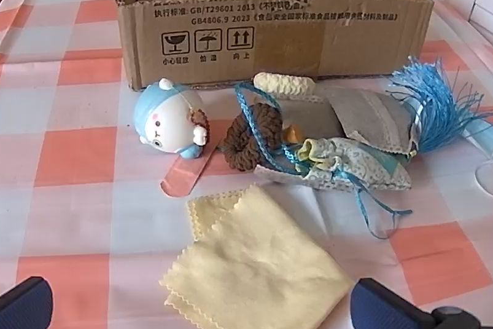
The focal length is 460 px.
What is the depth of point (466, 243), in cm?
24.7
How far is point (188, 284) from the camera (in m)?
0.232
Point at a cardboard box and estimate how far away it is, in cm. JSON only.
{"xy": [226, 0], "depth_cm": 29.9}
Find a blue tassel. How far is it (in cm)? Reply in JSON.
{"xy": [441, 114], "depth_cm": 28.5}
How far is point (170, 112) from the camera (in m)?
0.274
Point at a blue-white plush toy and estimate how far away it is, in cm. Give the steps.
Location: (168, 117)
Edges: (136, 103), (208, 133)
Size in pixels = √((208 − 136)² + (133 − 103)²) = 78 px
Physical size ≈ 4.8 cm
Depth = focal length × physical size ÷ size in pixels = 460 × 4.8 ÷ 78 = 28.3 cm
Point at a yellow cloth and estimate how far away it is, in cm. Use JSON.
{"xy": [253, 280], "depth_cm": 23.2}
